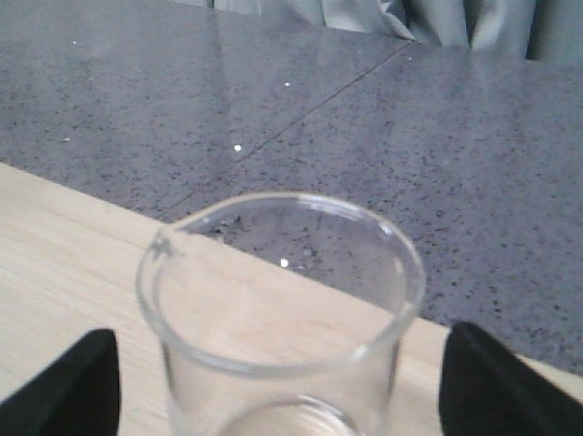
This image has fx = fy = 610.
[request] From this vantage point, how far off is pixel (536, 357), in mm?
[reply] I'd estimate 193 mm.
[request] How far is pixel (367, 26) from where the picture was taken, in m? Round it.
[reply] Estimated at 0.50 m.
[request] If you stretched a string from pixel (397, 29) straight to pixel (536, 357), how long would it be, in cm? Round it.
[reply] Roughly 35 cm.
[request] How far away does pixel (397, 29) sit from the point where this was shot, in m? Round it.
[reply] About 0.48 m from the camera.
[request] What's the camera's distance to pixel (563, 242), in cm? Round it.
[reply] Maybe 25 cm.
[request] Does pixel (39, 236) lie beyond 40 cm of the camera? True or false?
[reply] False.
